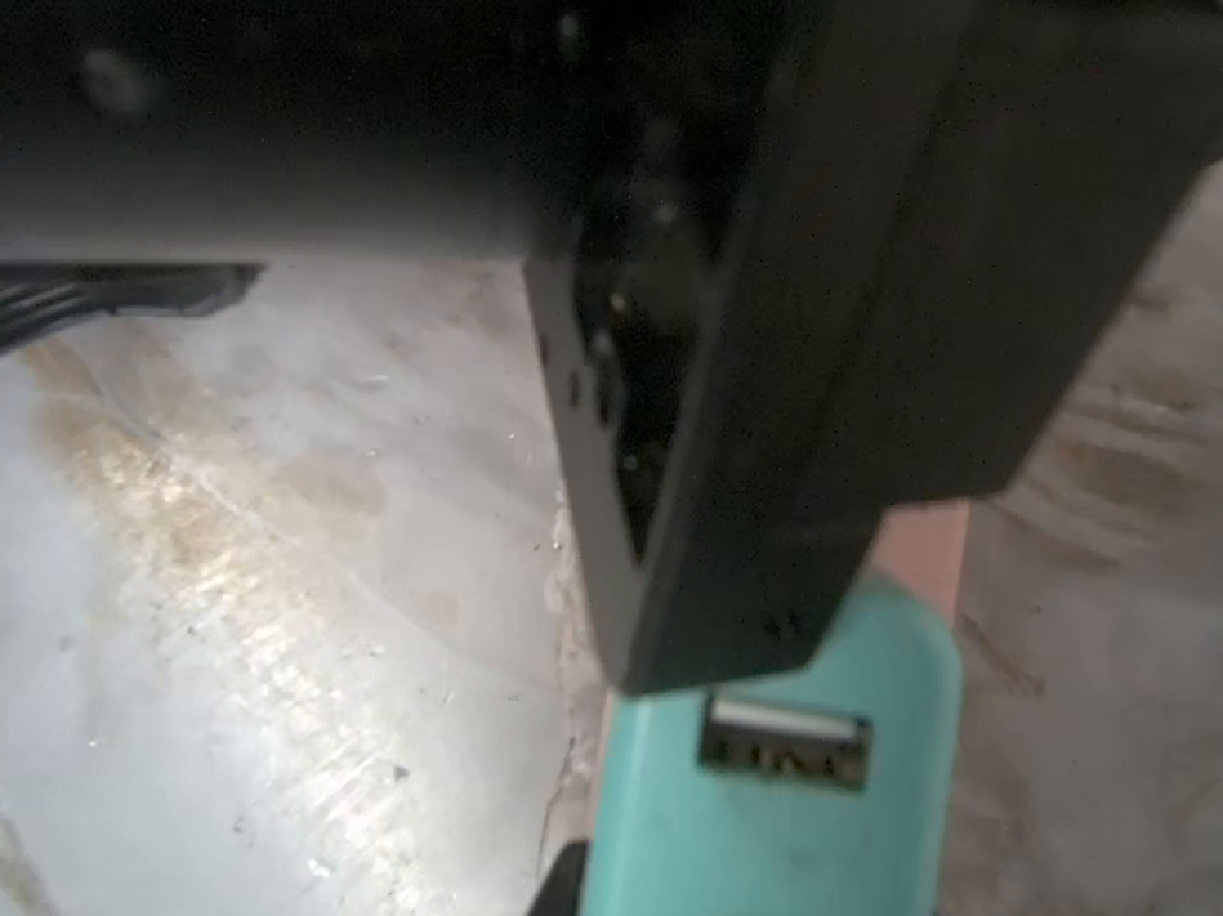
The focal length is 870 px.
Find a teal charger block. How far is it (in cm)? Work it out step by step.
Location: (840, 871)
Opposite edges: (594, 844), (935, 885)
Size in pixels = √((935 - 594)² + (885 - 844)²) = 343 px
Physical size ≈ 2.5 cm
Distance = focal length × physical size / size in pixels = 870 × 2.5 / 343 = 6.3 cm
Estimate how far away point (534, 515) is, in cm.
13.7
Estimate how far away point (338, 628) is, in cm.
13.2
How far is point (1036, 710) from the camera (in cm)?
14.6
